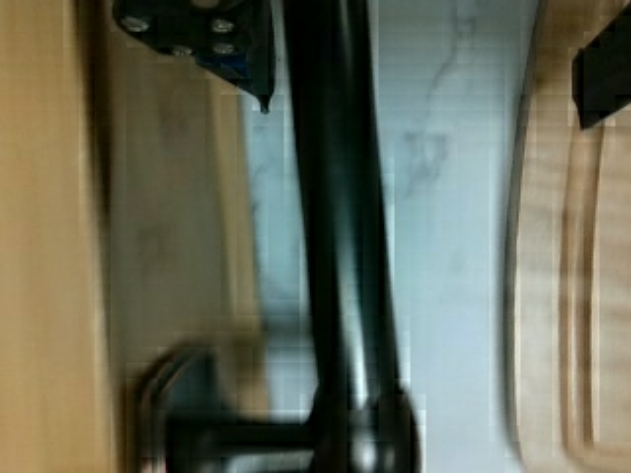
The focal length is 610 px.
Input: Range to the handle at x=338, y=245? Round it. Answer in a sentence.
Output: The handle at x=338, y=245 has a depth from the camera of 15 cm.
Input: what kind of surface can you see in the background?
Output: there's a pale, marble-looking surface with grey veins.
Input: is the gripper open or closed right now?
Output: it's open, with its two fingers spread well apart.
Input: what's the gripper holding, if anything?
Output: nothing that i can see
